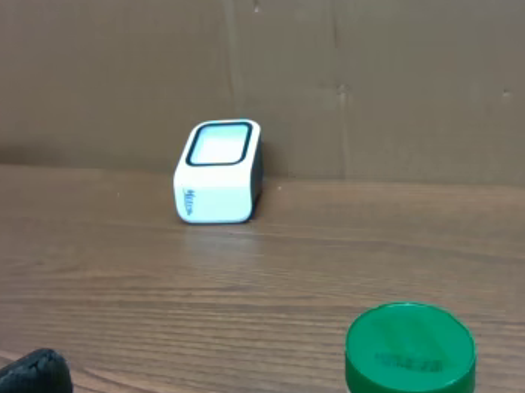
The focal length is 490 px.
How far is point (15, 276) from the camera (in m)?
0.493
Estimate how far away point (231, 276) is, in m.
0.464
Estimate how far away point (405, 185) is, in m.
0.615
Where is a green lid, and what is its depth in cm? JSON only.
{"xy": [411, 348], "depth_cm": 24.1}
